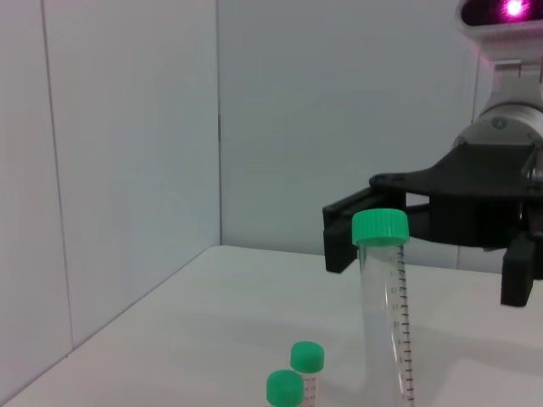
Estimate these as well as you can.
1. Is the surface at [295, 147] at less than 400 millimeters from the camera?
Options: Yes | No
No
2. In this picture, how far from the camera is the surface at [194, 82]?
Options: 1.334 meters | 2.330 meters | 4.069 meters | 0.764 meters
0.764 meters
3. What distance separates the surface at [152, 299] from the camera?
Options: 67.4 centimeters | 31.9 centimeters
67.4 centimeters
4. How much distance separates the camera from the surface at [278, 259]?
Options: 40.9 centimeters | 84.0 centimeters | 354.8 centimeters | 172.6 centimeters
84.0 centimeters
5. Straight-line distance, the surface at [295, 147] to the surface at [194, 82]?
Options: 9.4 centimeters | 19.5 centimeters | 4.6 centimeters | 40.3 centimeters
19.5 centimeters
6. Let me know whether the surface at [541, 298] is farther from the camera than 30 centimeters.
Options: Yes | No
Yes
